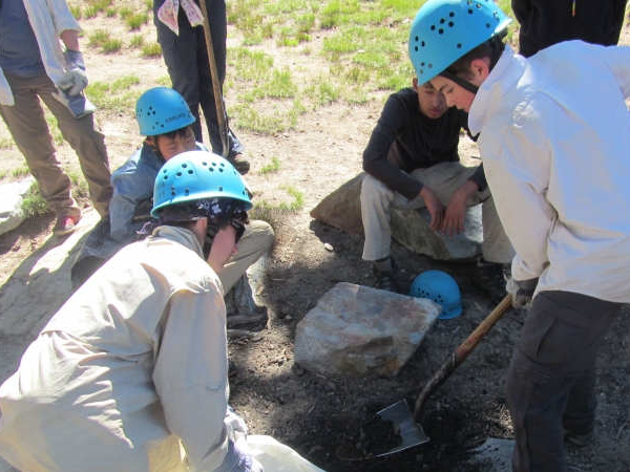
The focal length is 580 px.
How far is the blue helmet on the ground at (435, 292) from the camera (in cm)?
348.0
